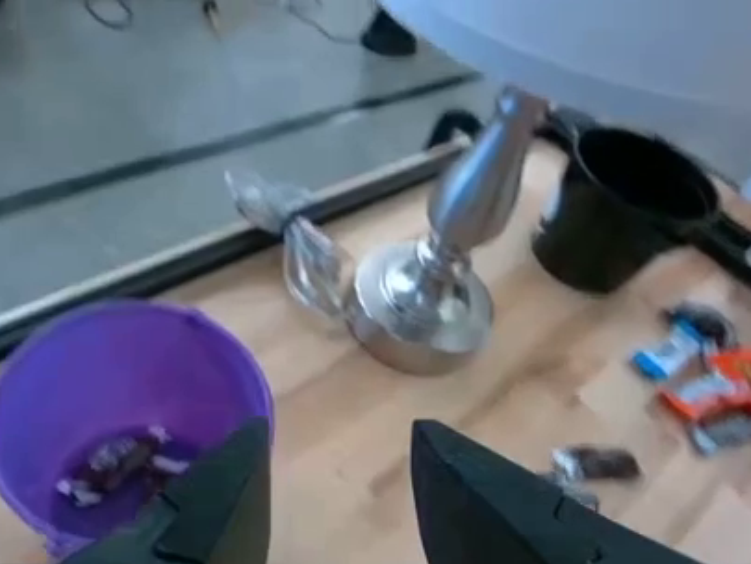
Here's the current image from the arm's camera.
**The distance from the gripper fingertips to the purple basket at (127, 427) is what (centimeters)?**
33.9 cm

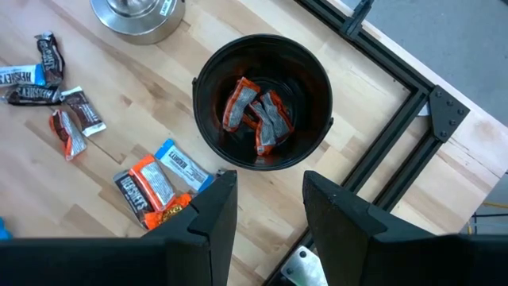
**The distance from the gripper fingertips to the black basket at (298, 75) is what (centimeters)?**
25.8 cm

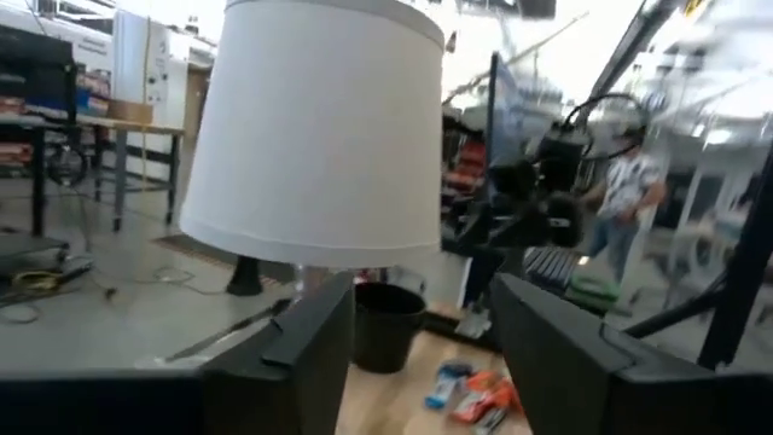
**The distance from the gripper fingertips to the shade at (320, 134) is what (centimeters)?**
21.8 cm

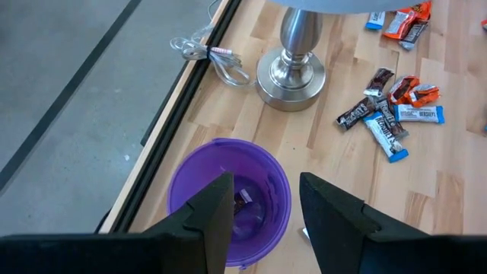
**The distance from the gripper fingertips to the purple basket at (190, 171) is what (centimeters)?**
23.5 cm

